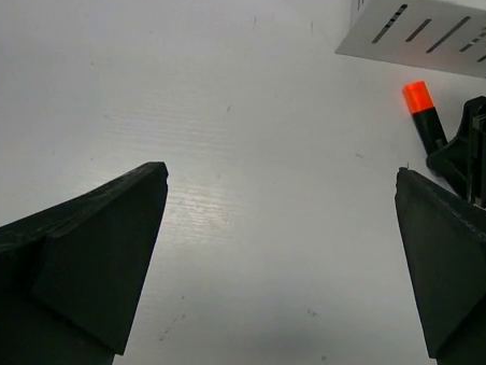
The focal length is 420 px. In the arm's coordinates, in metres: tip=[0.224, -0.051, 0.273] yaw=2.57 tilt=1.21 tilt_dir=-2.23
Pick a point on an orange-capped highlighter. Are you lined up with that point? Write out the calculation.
Orange-capped highlighter: at (418, 99)
Where the gripper would land if it went straight down: (227, 230)
Offset right in the picture ≈ 0.193 m
Offset up in the picture ≈ 0.138 m
Picture right, in the arm's axes = (cos(yaw), sin(yaw)) = (cos(2.57), sin(2.57)) = (-0.841, 0.541)
Picture up, in the arm's axes = (-sin(yaw), cos(yaw)) = (-0.541, -0.841)
Move = offset right * picture right + offset up * picture up = 0.193 * (-0.841, 0.541) + 0.138 * (-0.541, -0.841) = (-0.237, -0.012) m
New position = tip + move = (0.224, -0.051) + (-0.237, -0.012) = (-0.013, -0.063) m
Length of the move = sqrt((-0.237)^2 + (-0.012)^2) = 0.237 m
Lined up (within 0.02 m)? 0.237 >= 0.02, so no
